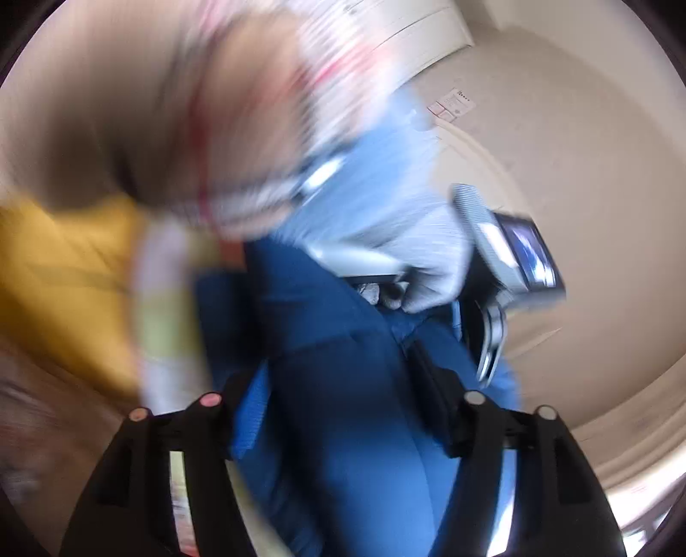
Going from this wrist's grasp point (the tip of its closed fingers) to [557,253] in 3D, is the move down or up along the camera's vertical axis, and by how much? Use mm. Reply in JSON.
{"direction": "up", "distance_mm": 184}

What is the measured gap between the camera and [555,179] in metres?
1.00

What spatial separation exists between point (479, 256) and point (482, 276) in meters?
0.02

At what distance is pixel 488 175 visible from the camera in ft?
4.02

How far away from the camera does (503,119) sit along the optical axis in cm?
119.7

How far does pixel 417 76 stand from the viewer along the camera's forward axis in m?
1.62

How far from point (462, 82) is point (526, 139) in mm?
705

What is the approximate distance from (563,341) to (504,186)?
2.794ft

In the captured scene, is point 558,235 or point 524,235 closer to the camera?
point 524,235

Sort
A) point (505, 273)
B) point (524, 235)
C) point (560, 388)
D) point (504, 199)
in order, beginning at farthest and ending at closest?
point (504, 199) → point (560, 388) → point (524, 235) → point (505, 273)

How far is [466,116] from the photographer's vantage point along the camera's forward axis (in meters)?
1.36

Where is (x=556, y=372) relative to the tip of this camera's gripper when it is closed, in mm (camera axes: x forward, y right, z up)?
(786, 1028, -394)

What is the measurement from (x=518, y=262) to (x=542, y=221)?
4.223 ft

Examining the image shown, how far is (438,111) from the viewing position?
1495 millimetres

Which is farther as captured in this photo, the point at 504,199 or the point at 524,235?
the point at 504,199

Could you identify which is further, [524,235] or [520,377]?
[520,377]

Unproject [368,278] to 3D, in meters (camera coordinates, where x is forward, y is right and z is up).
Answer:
(0.185, 0.018, 0.003)

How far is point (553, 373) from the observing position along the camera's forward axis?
0.93m

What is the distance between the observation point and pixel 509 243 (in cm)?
17.6

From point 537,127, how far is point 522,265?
5.362ft

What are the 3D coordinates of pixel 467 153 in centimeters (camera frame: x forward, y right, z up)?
(131.2, 73.4, 76.5)

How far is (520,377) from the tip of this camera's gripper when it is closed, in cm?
132.6

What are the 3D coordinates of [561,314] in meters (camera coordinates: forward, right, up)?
(0.950, 1.045, -0.152)

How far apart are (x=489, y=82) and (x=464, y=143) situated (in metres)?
0.64

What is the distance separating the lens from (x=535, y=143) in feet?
3.53

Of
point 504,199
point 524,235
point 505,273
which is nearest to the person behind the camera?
point 505,273
